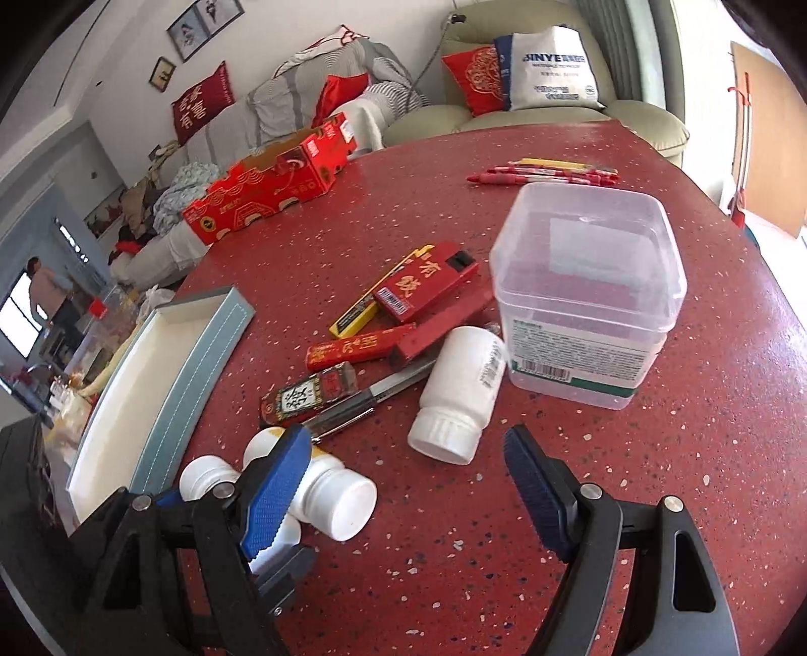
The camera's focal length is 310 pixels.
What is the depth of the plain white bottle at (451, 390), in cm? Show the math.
Actual span ≈ 3.0 cm
Edge pixels: (428, 381), (493, 407)
Span in pixels = √((493 - 428)² + (407 - 381)²) = 70 px
Distance from the camera = focal length × actual span / span in pixels = 310 × 3.0 / 70 = 13.3 cm
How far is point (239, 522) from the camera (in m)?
0.063
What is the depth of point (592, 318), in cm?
8.8
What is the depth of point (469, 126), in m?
0.754
